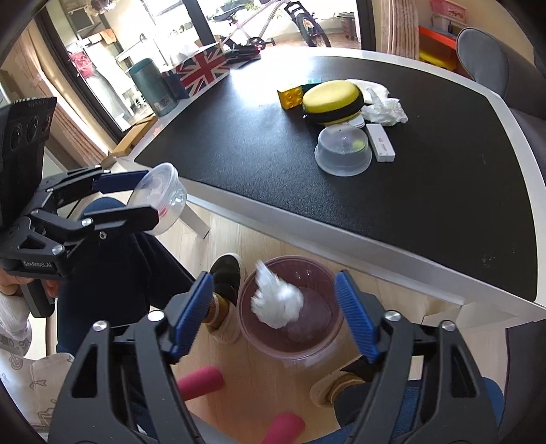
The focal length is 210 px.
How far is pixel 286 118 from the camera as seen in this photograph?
26.3cm

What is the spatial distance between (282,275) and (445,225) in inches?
15.29

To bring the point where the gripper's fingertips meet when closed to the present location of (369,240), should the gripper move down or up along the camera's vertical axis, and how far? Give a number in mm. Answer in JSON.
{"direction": "up", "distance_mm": 21}

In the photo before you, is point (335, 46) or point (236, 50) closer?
point (236, 50)

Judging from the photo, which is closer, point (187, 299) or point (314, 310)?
point (187, 299)

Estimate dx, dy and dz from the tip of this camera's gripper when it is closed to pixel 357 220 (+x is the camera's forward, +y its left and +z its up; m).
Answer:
(0.037, -0.070, 0.038)

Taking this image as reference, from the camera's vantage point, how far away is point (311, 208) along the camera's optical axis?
0.602 ft

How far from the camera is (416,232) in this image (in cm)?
14.6

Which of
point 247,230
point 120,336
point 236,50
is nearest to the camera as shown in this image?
point 120,336

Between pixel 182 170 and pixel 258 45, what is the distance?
1.534m

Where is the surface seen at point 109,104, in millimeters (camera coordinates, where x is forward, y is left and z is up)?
(1522, 1801, 1298)

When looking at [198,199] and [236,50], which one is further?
[236,50]

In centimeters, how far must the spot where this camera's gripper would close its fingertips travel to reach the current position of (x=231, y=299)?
46.9

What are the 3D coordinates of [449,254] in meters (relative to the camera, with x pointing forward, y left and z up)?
(0.127, -0.147, -0.027)

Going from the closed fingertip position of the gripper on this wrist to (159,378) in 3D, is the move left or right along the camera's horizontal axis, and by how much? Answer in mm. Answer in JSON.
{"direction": "left", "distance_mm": 35}

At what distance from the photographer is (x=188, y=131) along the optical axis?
32.1 cm

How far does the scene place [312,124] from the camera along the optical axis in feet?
0.799

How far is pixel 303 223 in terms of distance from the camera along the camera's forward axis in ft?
0.605

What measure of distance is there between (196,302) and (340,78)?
1.307 feet

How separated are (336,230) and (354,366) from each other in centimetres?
42.6

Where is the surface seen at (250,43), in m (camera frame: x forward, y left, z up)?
(1.154, 0.164, 1.338)

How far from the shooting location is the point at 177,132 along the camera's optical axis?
331 mm

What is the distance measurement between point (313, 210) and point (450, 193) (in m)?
0.145

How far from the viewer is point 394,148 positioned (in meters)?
0.194

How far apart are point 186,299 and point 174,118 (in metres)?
0.431

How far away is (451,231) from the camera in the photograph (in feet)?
0.443

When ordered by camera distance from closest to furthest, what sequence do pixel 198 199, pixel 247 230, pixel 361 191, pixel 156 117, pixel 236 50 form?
pixel 361 191 → pixel 198 199 → pixel 156 117 → pixel 236 50 → pixel 247 230
